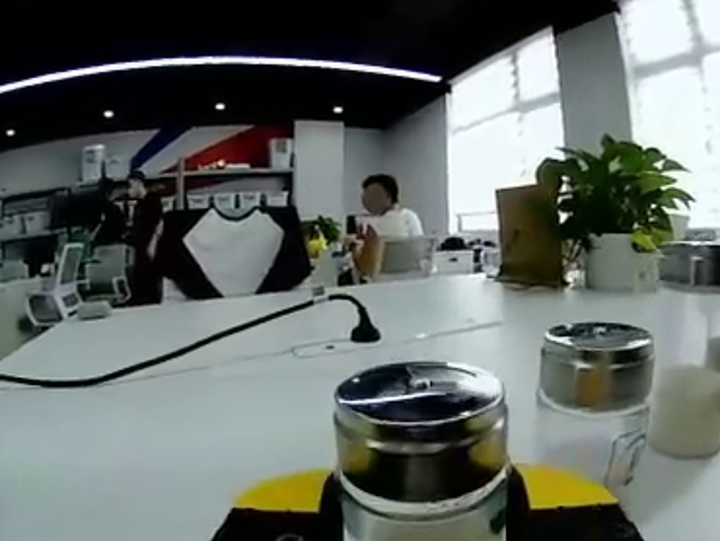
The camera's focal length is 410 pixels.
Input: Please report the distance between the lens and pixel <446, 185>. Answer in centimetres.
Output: 438.4
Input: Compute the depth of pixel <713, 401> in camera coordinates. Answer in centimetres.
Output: 14.5
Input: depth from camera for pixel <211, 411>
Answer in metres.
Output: 0.295
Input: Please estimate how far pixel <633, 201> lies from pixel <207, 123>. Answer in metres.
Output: 5.217
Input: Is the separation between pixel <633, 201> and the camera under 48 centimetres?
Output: No
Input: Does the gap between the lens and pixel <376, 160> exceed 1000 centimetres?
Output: No
